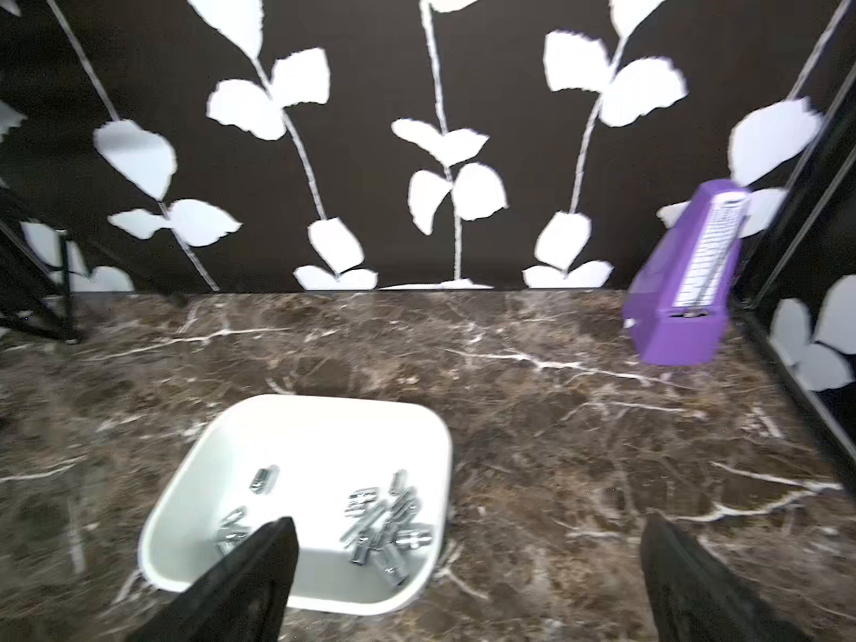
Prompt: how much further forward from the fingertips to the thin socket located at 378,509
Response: 17.7 centimeters

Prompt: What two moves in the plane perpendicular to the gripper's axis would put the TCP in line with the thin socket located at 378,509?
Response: left by 8.5 centimeters and down by 21.6 centimeters

